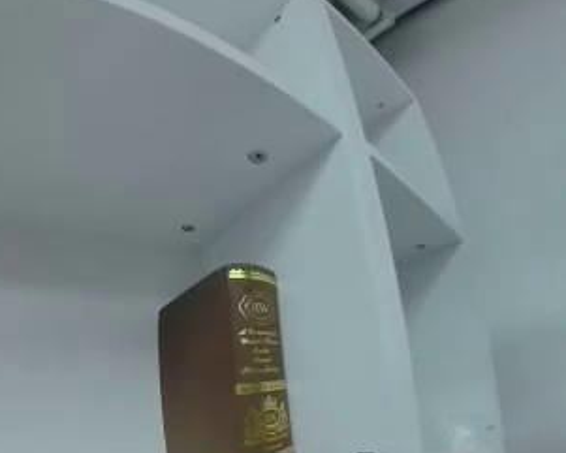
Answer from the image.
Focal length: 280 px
- Which has more distance from the camera: pixel (408, 363) or pixel (555, 316)?
- Pixel (555, 316).
- Distance of the book near (235, 405) from the lens? Roughly is fine.
- ~15 cm.
- How far away from the viewer does pixel (533, 102) sit? Roughly is fine.
- ~64 cm.
